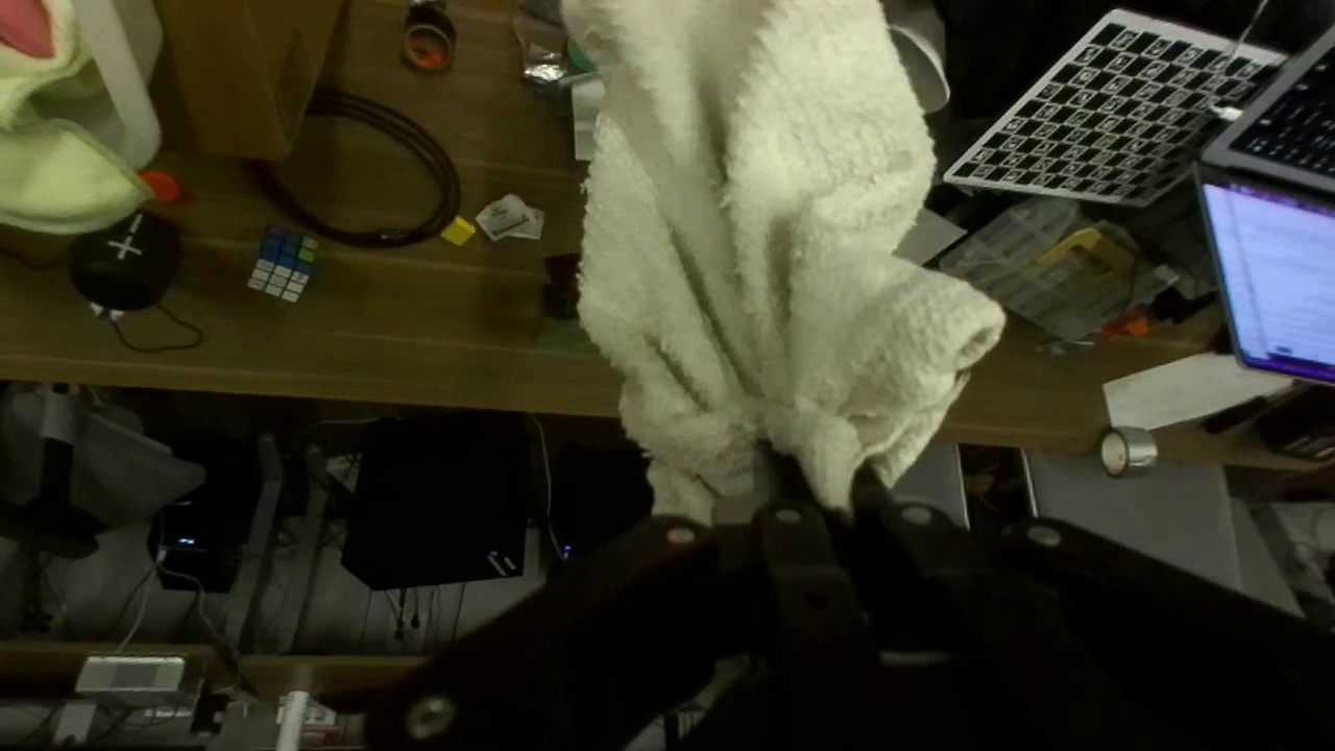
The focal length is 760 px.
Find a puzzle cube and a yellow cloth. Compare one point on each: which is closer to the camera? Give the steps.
Puzzle cube: at (284, 262), depth ≈ 89.2 cm
Yellow cloth: at (51, 177), depth ≈ 37.9 cm
Comparison: 37.9 < 89.2
Closer: yellow cloth
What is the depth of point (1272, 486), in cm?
355.2
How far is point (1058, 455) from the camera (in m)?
1.505
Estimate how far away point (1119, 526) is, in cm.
149.2
